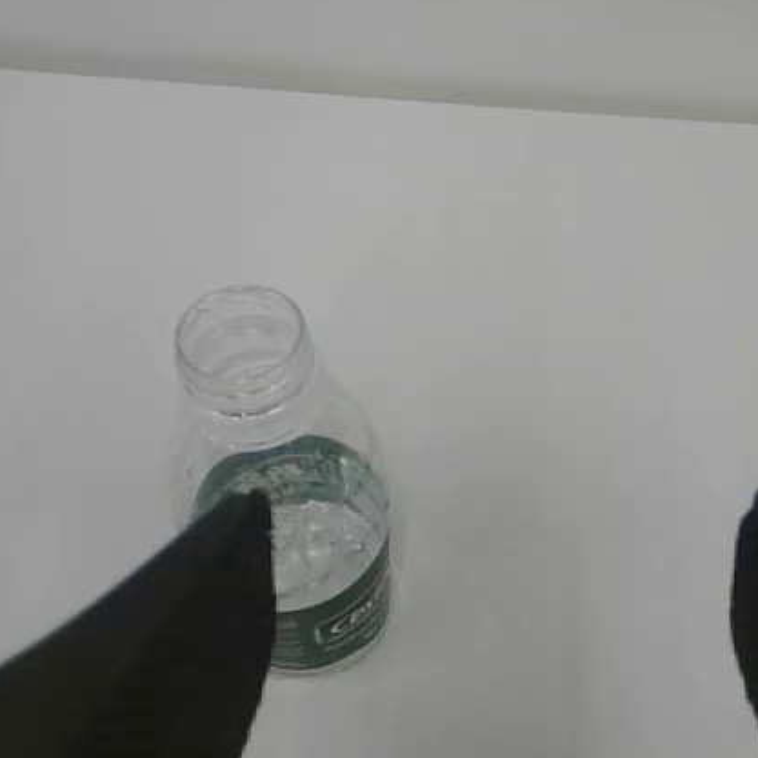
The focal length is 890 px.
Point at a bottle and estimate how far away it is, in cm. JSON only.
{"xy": [271, 426], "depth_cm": 21.7}
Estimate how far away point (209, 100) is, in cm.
50.4
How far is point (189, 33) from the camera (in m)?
0.507
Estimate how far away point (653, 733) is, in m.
0.318
